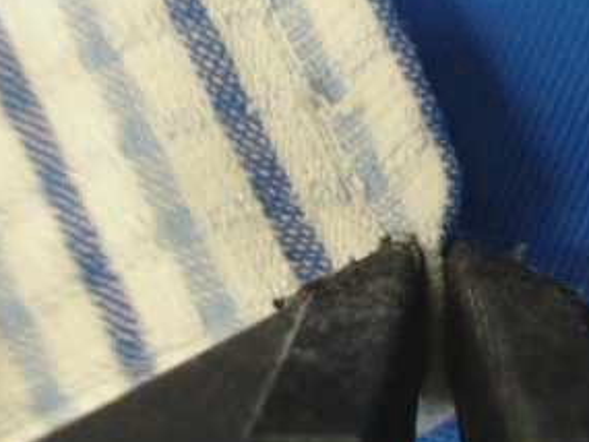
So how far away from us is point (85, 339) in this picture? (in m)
Roughly 0.183 m
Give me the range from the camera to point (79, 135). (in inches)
Roughly 7.2 in
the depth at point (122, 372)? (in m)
Roughly 0.182 m
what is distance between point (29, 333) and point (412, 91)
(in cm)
Roughly 6.1 cm
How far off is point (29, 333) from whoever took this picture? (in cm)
Roughly 18.4 cm
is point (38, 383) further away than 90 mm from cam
Yes
